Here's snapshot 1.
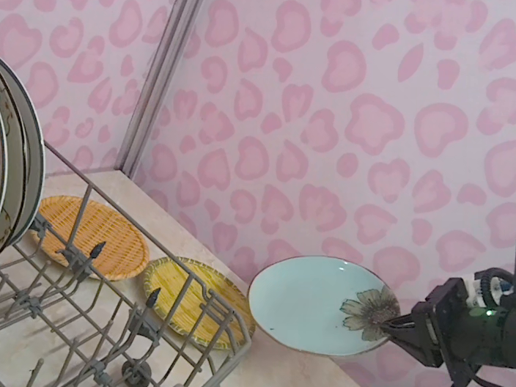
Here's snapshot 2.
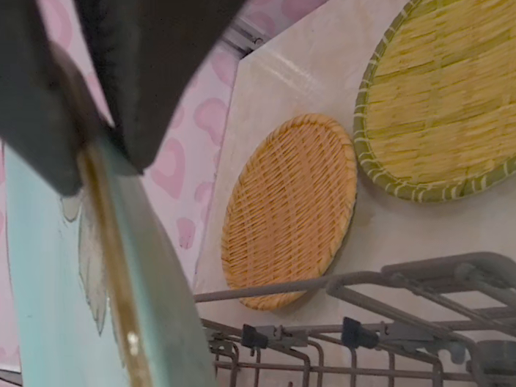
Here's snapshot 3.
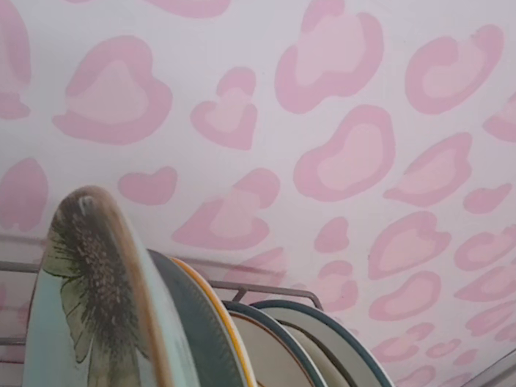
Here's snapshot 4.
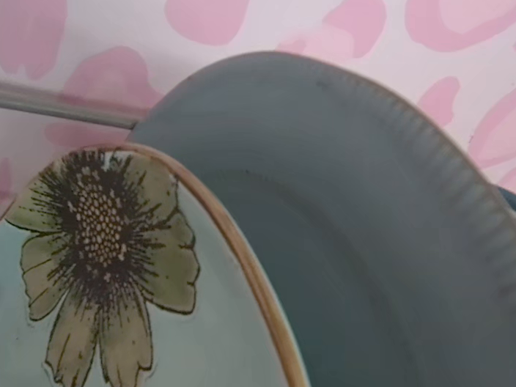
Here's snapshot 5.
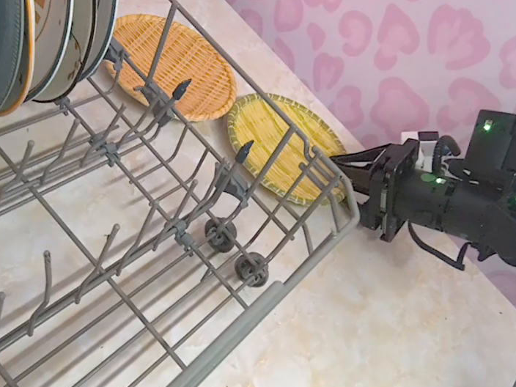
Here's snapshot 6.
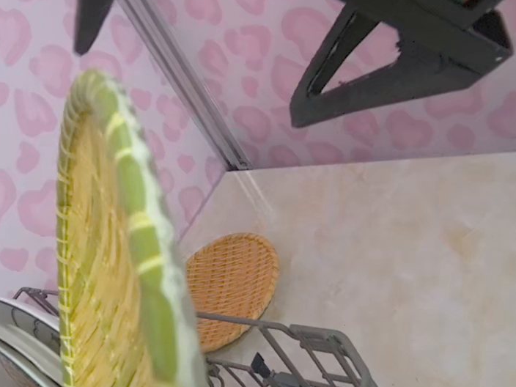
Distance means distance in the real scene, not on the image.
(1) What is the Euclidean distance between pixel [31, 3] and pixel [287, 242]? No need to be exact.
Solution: About 0.44 metres, straight-line.
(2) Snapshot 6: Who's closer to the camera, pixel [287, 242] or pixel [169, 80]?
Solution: Pixel [287, 242] is in front.
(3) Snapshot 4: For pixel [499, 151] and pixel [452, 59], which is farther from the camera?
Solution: It would be pixel [499, 151].
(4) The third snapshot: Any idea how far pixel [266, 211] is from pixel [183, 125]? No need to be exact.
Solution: About 0.09 metres, straight-line.
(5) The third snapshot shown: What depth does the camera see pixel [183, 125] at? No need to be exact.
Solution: 0.29 metres or so.
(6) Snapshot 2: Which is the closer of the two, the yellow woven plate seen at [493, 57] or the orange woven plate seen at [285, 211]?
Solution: It looks like the yellow woven plate is nearer.
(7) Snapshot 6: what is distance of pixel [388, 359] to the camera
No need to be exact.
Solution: Roughly 0.46 metres.
